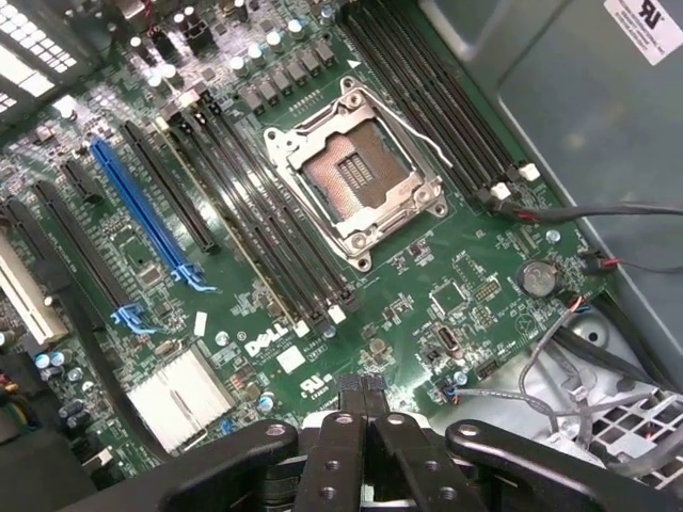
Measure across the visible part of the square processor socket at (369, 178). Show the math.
Real span ≈ 8.3 cm
Endpoints: (321, 110), (402, 224)
Span in the image = sqrt((402 - 321)^2 + (224 - 110)^2) = 140 px
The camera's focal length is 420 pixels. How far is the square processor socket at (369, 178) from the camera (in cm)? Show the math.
Depth = focal length * real span / span in the image = 420 * 8.3 / 140 = 24.9 cm
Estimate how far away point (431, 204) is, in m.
0.246
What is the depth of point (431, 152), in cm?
25.2
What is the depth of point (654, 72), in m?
0.155
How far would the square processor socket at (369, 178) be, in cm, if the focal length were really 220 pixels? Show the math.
Depth = focal length * real span / span in the image = 220 * 8.3 / 140 = 13.0 cm
